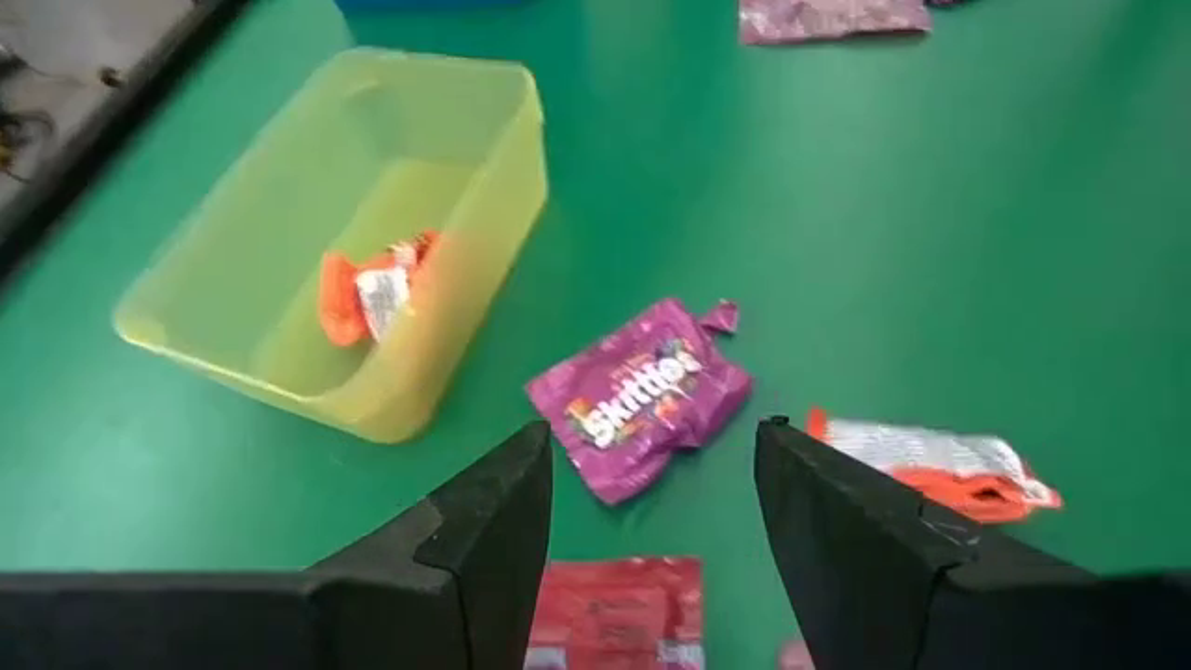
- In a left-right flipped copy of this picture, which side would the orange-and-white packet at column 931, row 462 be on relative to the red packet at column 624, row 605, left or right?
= left
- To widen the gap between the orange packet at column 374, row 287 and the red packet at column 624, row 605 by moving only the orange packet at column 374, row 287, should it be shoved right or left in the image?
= left
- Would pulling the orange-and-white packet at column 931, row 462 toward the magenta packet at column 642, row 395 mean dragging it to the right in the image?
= no
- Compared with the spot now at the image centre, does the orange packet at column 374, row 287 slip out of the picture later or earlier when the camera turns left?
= later
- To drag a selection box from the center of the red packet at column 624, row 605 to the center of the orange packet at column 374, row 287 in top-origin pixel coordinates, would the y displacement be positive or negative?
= negative
